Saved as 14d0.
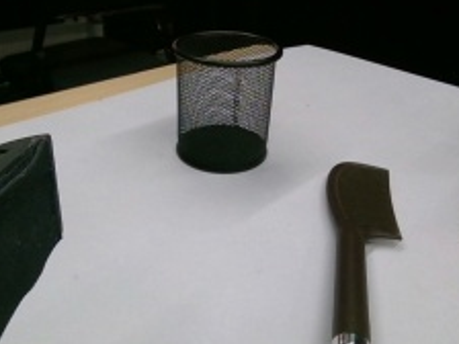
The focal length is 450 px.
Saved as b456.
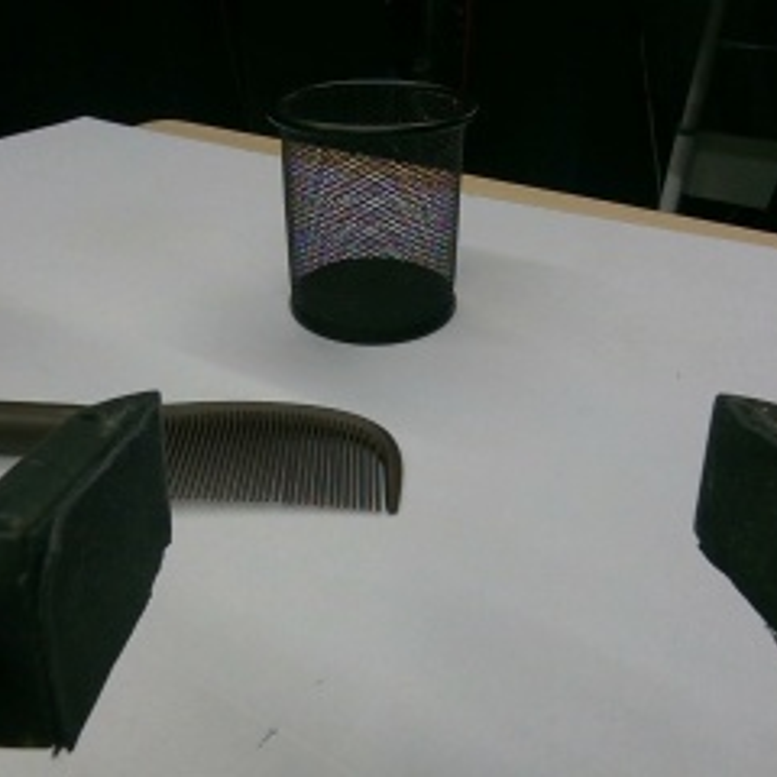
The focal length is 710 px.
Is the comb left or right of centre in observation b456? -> Left
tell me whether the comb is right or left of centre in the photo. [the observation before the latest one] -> Right
